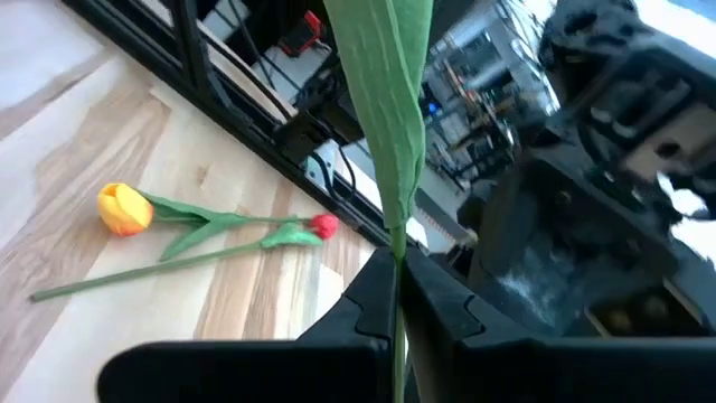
Side to side, the width of the yellow-orange tulip @ <125, 207> is about 3.9 centimetres.
The nearer to the camera, of the red tulip @ <324, 223> and the leaf @ <227, 219>, is the leaf.
Of the yellow-orange tulip @ <125, 207> and the green stem @ <182, 263>, the one in front from the camera's view is the yellow-orange tulip.
